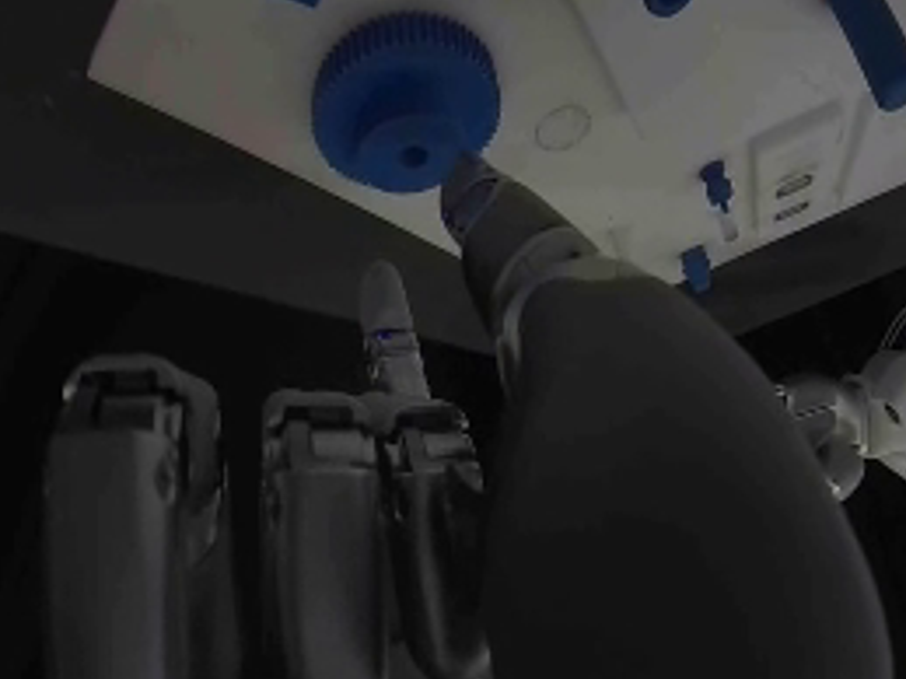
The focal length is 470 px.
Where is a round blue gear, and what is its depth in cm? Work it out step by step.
Location: (407, 92)
Opposite edges: (405, 15), (405, 190)
Span in pixels = 190 − 15 = 175 px
Physical span ≈ 4.8 cm
Distance from the camera = focal length × physical span / span in pixels = 470 × 4.8 / 175 = 12.9 cm
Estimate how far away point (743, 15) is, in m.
0.120
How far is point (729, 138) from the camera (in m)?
0.206
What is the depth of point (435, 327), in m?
0.360
